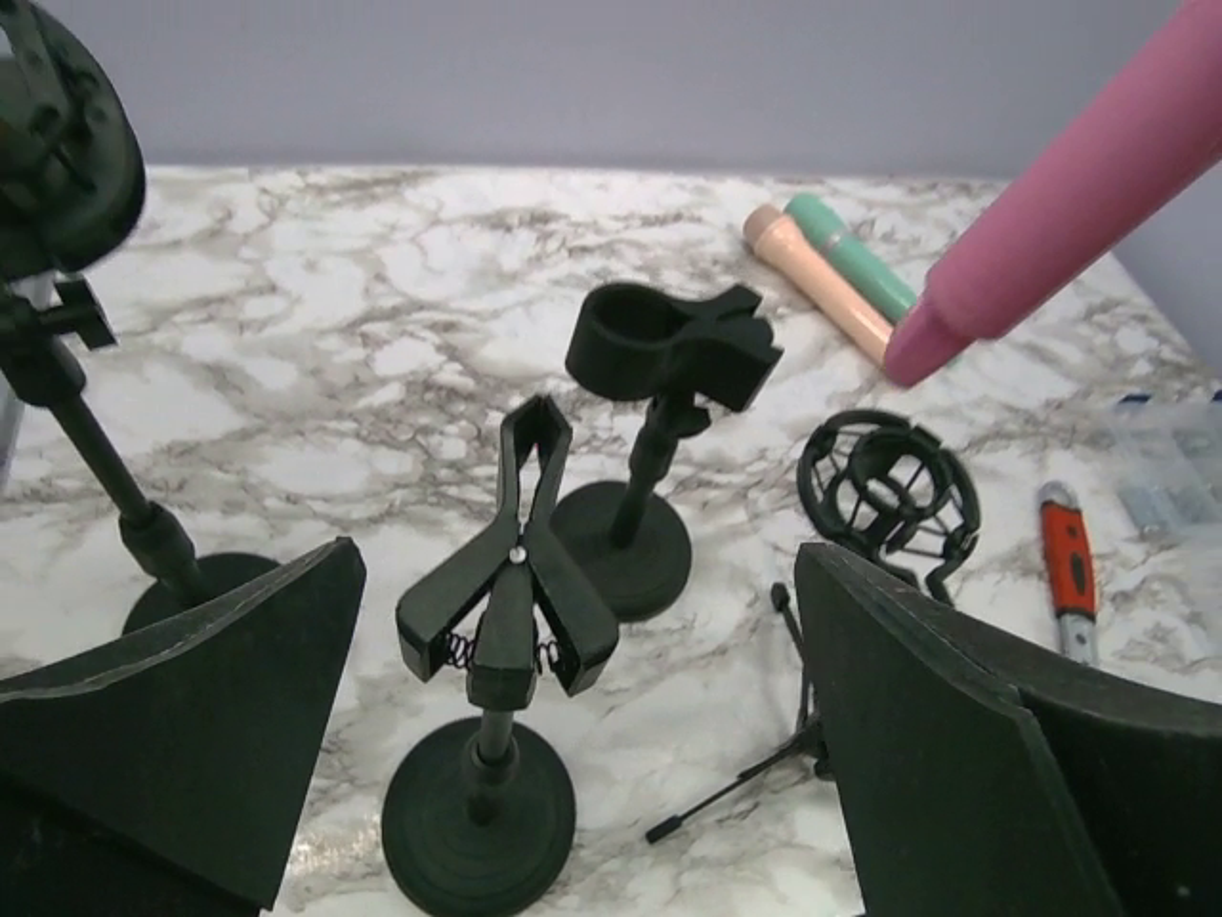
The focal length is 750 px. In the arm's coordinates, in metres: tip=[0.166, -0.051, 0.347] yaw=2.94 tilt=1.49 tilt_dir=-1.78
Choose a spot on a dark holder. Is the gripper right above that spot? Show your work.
Dark holder: pixel (478, 858)
Going straight down, the gripper lands at: (565, 622)
Offset right in the image ≈ -0.009 m
Offset up in the image ≈ -0.010 m
Image right, in the arm's axes = (cos(yaw), sin(yaw)) = (cos(2.94), sin(2.94)) = (-0.980, 0.200)
Image up, in the arm's axes = (-sin(yaw), cos(yaw)) = (-0.200, -0.980)
Move = offset right × image right + offset up × image up = -0.009 × (-0.980, 0.200) + (-0.010) × (-0.200, -0.980) = (0.011, 0.008) m
Goal = tip + move = (0.166, -0.051) + (0.011, 0.008) = (0.177, -0.043) m
Distance to move = √(0.011² + 0.008²) = 0.014 m
Lined up (within 0.02 m)? 0.014 < 0.02, so yes
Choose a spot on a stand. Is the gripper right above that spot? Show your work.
Stand: pixel (69, 163)
Going straight down, the gripper lands at: (565, 622)
Offset right in the image ≈ -0.165 m
Offset up in the image ≈ 0.144 m
Image right, in the arm's axes = (cos(yaw), sin(yaw)) = (cos(2.94), sin(2.94)) = (-0.980, 0.200)
Image up, in the arm's axes = (-sin(yaw), cos(yaw)) = (-0.200, -0.980)
Move = offset right × image right + offset up × image up = -0.165 × (-0.980, 0.200) + 0.144 × (-0.200, -0.980) = (0.133, -0.174) m
Goal = tip + move = (0.166, -0.051) + (0.133, -0.174) = (0.299, -0.225) m
Distance to move = √(0.133² + (-0.174)²) = 0.219 m
Lined up (within 0.02 m)? 0.219 ≥ 0.02, so no
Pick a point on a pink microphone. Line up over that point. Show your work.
Pink microphone: pixel (1142, 142)
Going straight down, the gripper lands at: (565, 622)
Offset right in the image ≈ 0.123 m
Offset up in the image ≈ 0.094 m
Image right, in the arm's axes = (cos(yaw), sin(yaw)) = (cos(2.94), sin(2.94)) = (-0.980, 0.200)
Image up, in the arm's axes = (-sin(yaw), cos(yaw)) = (-0.200, -0.980)
Move = offset right × image right + offset up × image up = 0.123 × (-0.980, 0.200) + 0.094 × (-0.200, -0.980) = (-0.139, -0.068) m
Goal = tip + move = (0.166, -0.051) + (-0.139, -0.068) = (0.027, -0.119) m
Distance to move = √((-0.139)² + (-0.068)²) = 0.155 m
Lined up to begin with (within 0.02 m)? 0.155 ≥ 0.02, so no
